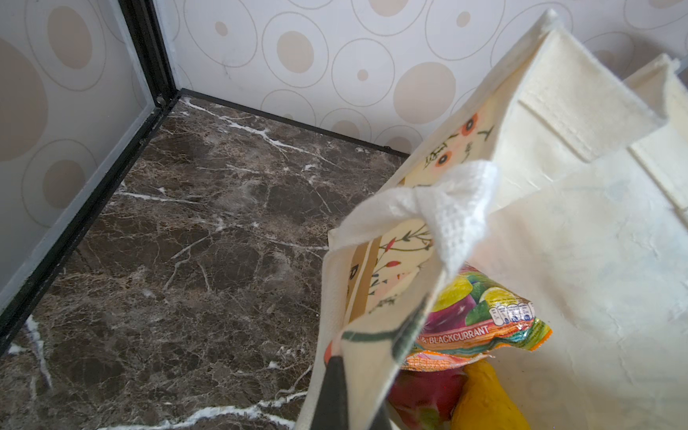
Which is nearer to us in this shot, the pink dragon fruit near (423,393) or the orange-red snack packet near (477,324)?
The orange-red snack packet.
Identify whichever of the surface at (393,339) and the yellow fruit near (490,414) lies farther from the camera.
The yellow fruit near (490,414).
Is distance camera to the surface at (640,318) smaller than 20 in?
Yes.
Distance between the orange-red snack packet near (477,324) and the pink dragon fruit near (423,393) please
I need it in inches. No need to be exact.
3 in.
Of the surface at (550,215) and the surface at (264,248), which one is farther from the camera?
The surface at (264,248).
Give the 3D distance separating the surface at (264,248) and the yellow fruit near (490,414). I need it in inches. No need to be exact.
11 in.
